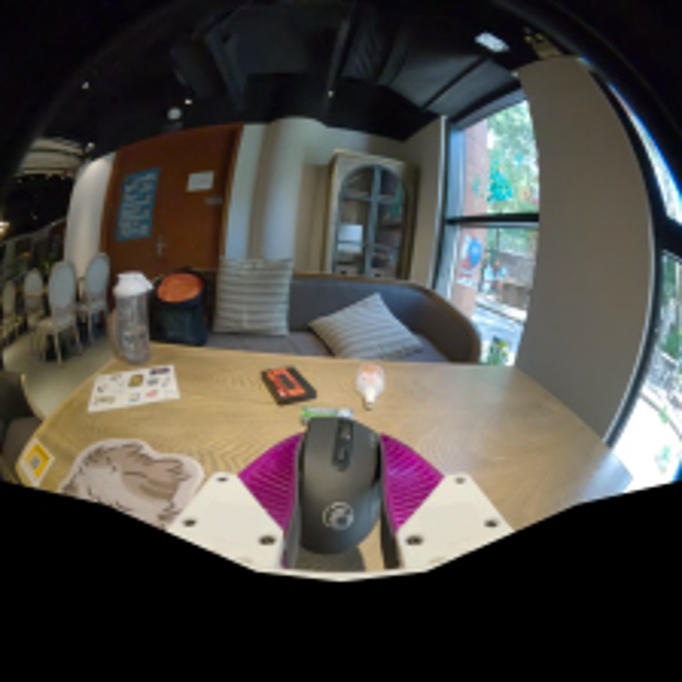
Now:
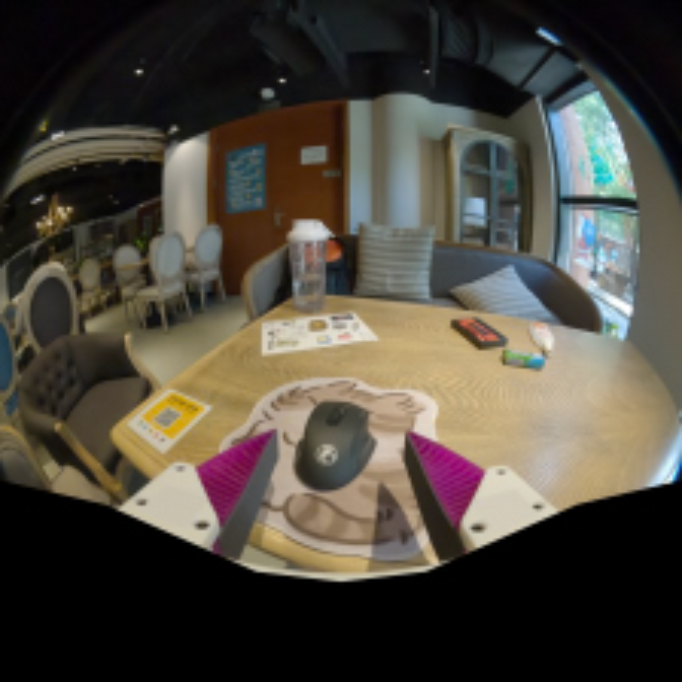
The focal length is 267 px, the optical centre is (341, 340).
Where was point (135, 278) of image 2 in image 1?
[37, 307]
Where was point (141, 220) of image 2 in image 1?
[51, 240]
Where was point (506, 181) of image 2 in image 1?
[391, 205]
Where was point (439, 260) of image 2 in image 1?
[299, 292]
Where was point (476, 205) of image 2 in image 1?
[352, 232]
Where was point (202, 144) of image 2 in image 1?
[107, 165]
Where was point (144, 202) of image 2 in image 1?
[56, 220]
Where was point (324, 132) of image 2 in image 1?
[214, 157]
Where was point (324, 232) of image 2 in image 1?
[144, 286]
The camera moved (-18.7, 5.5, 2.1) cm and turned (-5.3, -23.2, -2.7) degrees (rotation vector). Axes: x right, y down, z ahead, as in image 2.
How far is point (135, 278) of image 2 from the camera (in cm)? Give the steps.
Match in image 1: (37, 307)
Lens distortion: too large to triangulate
Estimated depth ≈ 283.7 cm
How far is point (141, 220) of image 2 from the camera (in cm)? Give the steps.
Match in image 1: (51, 240)
Lens distortion: too large to triangulate
Estimated depth ≈ 373.2 cm
